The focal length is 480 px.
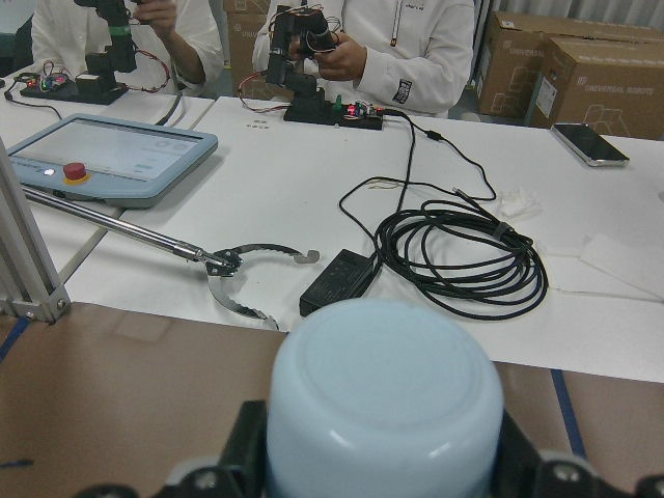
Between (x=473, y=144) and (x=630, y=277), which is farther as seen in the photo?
(x=473, y=144)

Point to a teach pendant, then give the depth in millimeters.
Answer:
(104, 156), 768 millimeters

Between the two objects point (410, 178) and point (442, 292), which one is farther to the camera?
point (410, 178)

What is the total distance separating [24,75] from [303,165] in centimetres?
70.9

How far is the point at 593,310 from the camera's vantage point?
23.50 inches

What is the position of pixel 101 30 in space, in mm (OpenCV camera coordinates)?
(-605, -567, 1247)

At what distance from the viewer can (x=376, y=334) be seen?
13.3cm

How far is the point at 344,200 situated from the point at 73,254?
1.275ft

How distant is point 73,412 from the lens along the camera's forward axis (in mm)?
376

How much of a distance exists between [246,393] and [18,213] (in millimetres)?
230

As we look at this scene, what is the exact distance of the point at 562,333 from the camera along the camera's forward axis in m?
0.567

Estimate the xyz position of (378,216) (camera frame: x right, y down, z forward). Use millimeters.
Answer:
(66, -50, 730)

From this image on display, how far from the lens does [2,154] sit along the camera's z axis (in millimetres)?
350

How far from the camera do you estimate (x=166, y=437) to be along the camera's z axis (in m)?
0.364

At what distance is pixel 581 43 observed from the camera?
7.961 feet

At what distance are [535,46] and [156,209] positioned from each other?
251.2cm

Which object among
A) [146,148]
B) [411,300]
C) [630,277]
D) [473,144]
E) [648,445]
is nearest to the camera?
[648,445]

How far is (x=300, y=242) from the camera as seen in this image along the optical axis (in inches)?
26.43
